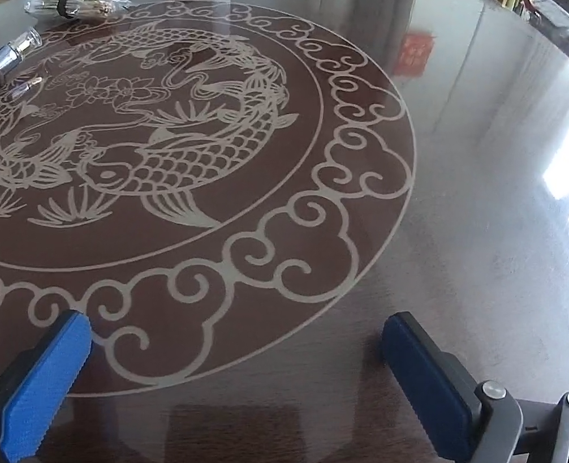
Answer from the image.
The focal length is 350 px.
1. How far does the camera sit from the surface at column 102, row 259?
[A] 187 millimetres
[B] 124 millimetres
[B] 124 millimetres
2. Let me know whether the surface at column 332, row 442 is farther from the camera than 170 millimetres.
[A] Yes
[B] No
[B] No
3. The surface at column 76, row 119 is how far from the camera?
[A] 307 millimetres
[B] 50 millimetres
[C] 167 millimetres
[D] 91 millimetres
[C] 167 millimetres
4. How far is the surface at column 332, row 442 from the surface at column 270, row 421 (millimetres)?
22 millimetres
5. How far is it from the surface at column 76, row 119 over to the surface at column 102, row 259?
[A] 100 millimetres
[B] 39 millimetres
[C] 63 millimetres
[A] 100 millimetres
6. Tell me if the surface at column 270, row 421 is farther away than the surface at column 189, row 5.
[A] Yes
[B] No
[B] No
